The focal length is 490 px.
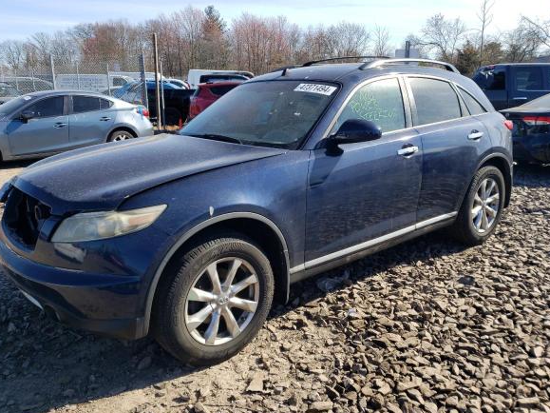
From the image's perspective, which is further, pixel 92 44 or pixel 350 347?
pixel 92 44

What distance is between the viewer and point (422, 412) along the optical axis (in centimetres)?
251

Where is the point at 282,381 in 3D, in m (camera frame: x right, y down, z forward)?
(0.04, 1.00, 2.78)

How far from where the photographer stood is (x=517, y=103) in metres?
11.1

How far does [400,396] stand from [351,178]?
1464mm

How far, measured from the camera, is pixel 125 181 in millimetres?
2731

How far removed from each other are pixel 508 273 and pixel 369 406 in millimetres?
2238

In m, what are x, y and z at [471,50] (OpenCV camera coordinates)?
(12.83, -10.14, 31.93)

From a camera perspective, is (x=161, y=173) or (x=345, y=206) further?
(x=345, y=206)

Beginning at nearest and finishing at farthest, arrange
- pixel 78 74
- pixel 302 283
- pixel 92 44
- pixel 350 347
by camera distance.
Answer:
pixel 350 347 → pixel 302 283 → pixel 78 74 → pixel 92 44

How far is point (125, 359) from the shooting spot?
2999 millimetres

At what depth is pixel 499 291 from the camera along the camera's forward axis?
383 centimetres

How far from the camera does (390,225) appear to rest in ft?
12.6

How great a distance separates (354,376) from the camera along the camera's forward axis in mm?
2788

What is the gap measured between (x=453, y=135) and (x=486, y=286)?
51.7 inches

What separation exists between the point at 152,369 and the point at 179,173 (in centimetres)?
118

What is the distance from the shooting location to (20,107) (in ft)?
29.6

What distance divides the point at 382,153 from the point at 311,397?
186 cm

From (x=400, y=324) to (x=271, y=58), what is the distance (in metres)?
49.8

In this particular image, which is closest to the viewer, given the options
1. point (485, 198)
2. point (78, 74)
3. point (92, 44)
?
point (485, 198)

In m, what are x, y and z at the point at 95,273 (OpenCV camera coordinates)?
(-0.92, 0.34, 2.46)

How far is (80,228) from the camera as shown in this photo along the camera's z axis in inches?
99.5

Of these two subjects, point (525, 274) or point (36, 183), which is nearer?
point (36, 183)
